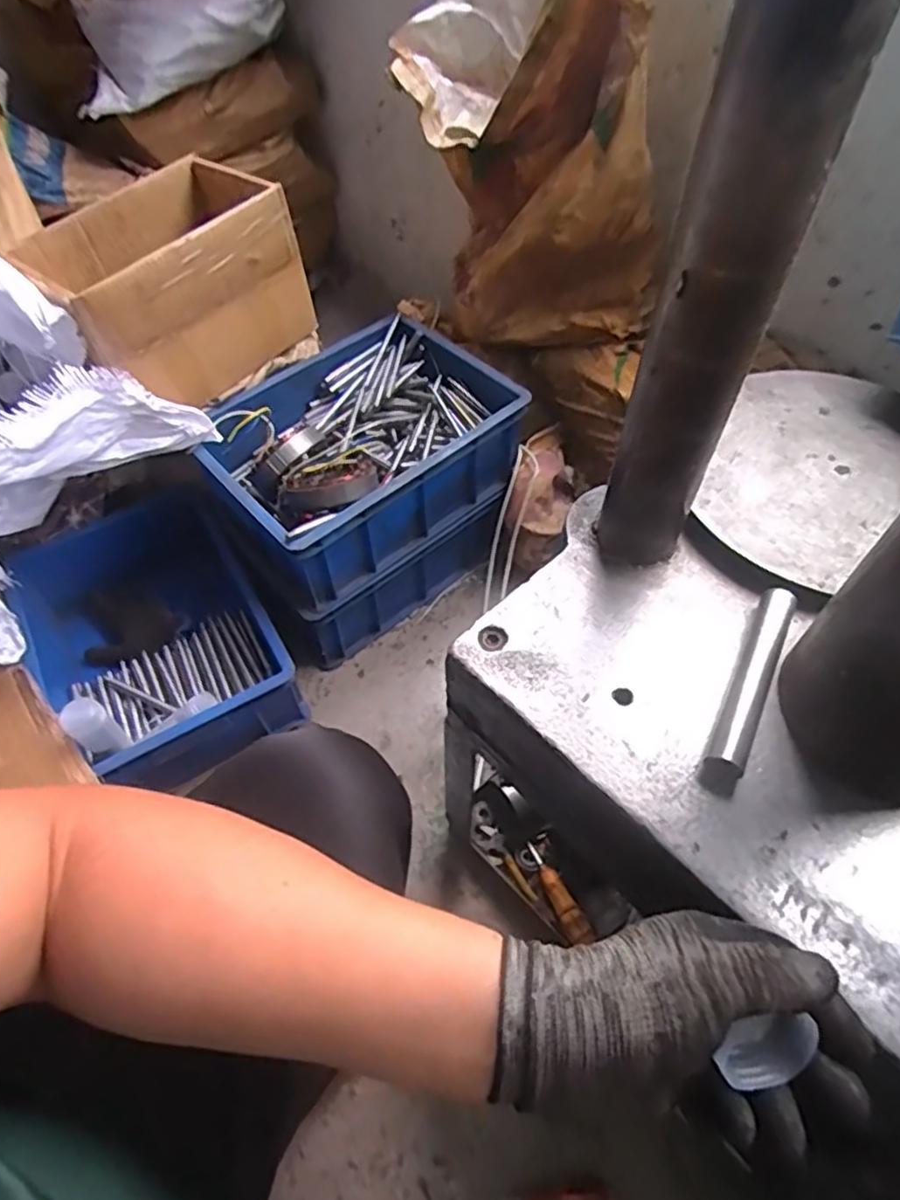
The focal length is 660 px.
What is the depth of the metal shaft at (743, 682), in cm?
45.6
